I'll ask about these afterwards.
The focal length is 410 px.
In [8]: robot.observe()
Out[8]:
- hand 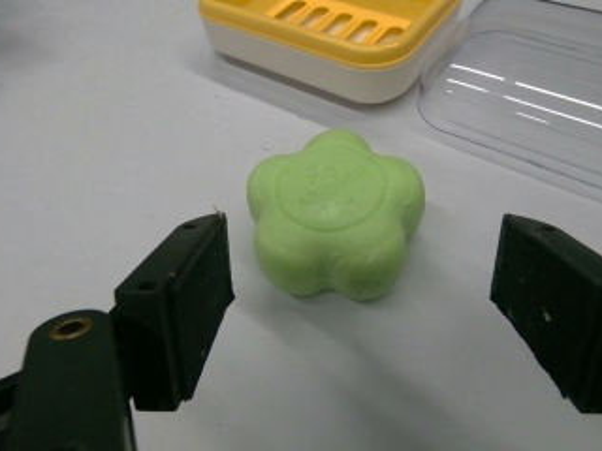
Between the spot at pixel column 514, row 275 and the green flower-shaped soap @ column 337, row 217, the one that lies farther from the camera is the green flower-shaped soap @ column 337, row 217.
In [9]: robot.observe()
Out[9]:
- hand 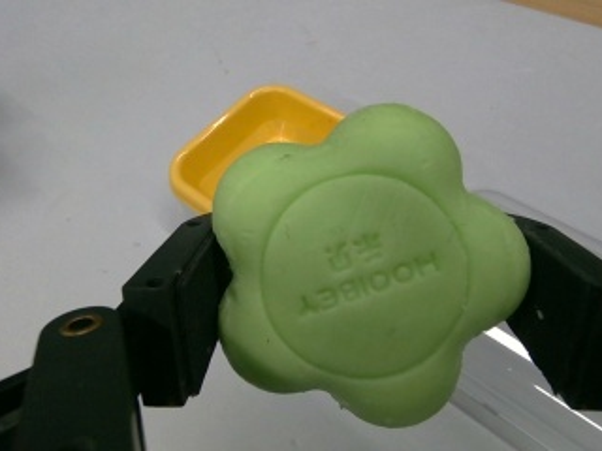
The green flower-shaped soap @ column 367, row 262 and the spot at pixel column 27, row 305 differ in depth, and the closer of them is the green flower-shaped soap @ column 367, row 262.
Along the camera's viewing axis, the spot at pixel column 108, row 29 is 0.370 m out.
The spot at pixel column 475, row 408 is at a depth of 0.174 m.
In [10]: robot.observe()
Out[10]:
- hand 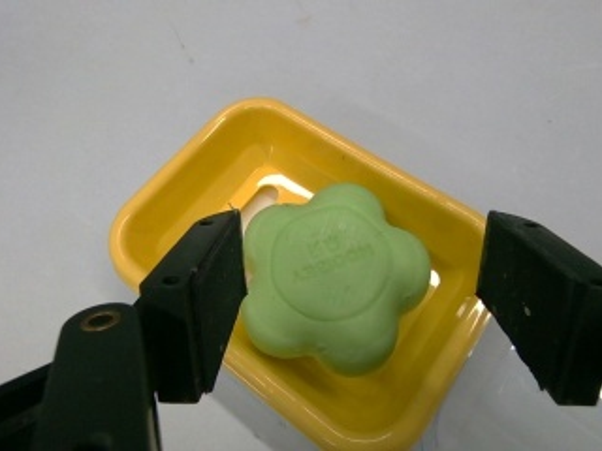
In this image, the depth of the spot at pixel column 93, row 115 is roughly 0.227 m.
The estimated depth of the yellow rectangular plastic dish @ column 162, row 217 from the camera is 0.166 m.
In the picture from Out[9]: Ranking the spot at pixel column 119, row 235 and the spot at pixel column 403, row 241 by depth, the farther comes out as the spot at pixel column 119, row 235.
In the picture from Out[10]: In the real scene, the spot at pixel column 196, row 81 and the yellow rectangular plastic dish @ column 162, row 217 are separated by 0.100 m, point to point.
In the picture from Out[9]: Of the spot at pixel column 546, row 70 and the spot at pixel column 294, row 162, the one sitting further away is the spot at pixel column 546, row 70.
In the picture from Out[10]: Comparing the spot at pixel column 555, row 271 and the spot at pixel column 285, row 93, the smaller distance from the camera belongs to the spot at pixel column 555, row 271.
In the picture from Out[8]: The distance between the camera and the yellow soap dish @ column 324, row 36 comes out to 0.189 m.
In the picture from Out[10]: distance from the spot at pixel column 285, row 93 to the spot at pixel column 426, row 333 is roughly 0.145 m
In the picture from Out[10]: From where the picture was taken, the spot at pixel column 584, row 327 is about 0.066 m away.
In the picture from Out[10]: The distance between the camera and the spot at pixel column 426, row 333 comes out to 0.144 m.
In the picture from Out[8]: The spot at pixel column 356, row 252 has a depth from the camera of 0.125 m.
